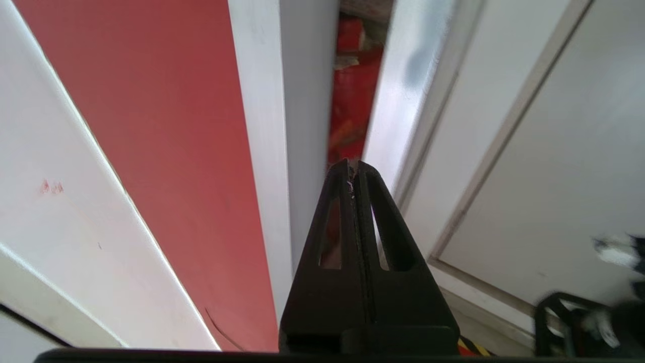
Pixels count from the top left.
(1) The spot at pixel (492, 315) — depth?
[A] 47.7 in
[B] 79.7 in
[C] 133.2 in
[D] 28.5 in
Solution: [A]
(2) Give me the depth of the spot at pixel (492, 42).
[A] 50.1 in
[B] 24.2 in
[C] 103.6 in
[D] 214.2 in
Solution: [B]
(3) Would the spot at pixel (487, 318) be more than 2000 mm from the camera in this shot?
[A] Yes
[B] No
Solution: [B]
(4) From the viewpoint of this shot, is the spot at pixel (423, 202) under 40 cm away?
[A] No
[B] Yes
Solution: [A]
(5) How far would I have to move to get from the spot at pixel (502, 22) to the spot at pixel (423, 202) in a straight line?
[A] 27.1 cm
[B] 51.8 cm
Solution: [B]
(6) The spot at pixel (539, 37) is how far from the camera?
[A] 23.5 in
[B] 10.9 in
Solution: [A]
